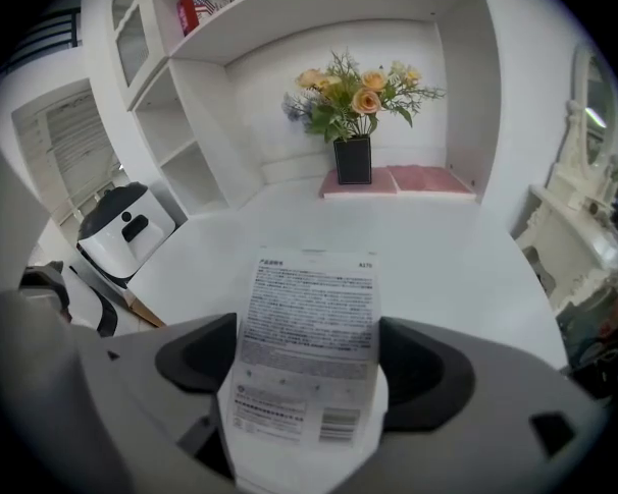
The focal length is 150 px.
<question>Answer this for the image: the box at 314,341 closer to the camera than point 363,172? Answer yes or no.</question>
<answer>yes</answer>
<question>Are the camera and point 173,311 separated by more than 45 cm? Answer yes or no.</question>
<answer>no</answer>
